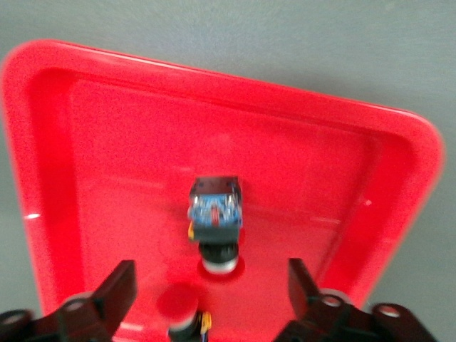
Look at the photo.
- tool tip to the tray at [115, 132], distance please
In mm, please. Tell me briefly.
- Distance is 119mm.
